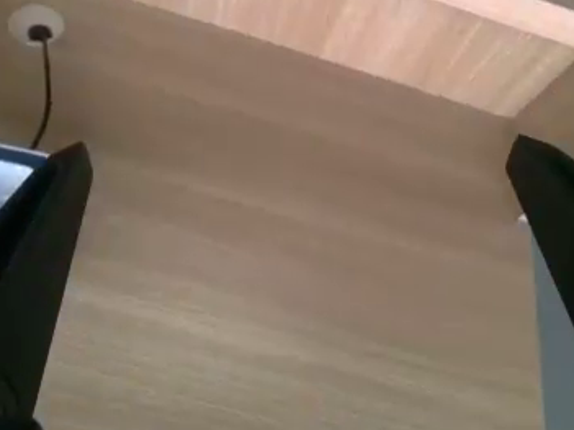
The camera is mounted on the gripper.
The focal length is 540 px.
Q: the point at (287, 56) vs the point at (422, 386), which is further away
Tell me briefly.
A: My answer is the point at (287, 56).
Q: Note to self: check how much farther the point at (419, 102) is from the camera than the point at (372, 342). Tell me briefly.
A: It's 14.9 cm farther away.
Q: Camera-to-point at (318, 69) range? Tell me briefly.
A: Roughly 65.4 cm.
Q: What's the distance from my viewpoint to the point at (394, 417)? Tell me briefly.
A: It's roughly 50.3 cm from the lens.
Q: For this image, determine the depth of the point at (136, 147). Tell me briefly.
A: Roughly 54.4 cm.
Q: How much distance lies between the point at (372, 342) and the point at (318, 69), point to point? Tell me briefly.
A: They're about 33.0 cm apart.
